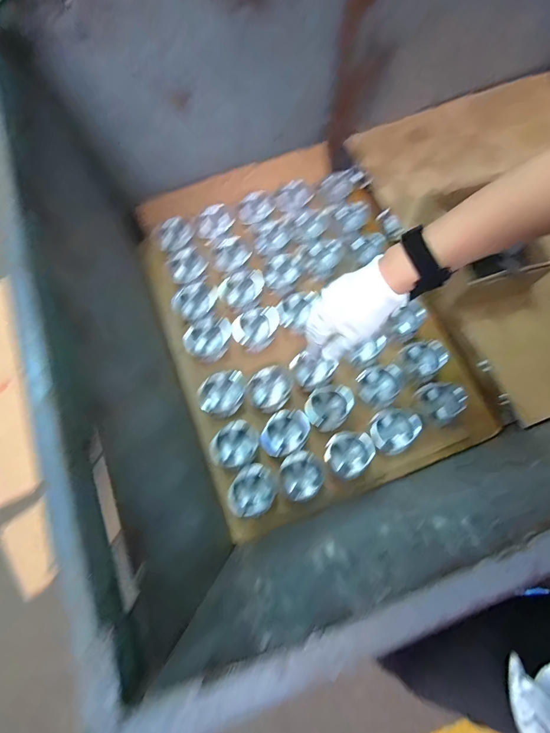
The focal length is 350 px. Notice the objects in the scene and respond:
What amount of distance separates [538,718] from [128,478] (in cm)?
44.1

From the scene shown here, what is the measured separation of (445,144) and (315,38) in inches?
13.58

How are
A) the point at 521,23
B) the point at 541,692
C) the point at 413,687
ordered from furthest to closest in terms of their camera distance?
1. the point at 521,23
2. the point at 413,687
3. the point at 541,692

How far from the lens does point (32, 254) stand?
0.938 ft

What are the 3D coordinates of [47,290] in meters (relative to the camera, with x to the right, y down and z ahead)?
(-0.190, -0.064, 0.290)

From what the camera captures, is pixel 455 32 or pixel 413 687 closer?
pixel 413 687

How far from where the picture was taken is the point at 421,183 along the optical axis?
2.301ft

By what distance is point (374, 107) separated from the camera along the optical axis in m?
0.740

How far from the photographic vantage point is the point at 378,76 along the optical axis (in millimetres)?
698

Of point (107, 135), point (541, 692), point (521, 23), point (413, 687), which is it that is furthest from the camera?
point (521, 23)

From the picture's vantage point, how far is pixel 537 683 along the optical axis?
0.326m

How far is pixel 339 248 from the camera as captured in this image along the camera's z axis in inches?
27.45

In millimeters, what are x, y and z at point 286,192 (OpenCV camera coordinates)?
(25, -372, 740)

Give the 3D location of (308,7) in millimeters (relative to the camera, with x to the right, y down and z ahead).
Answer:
(52, -547, 529)

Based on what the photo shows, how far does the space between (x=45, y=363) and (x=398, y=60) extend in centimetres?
86.7

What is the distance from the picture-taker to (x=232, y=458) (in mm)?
589

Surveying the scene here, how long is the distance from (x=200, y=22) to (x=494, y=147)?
616 millimetres

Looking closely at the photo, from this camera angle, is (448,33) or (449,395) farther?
(448,33)

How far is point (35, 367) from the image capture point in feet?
0.853

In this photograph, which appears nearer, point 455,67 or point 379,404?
point 379,404

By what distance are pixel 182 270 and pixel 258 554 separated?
571mm

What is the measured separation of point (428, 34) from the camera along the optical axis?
0.683m

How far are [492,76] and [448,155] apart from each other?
0.238m
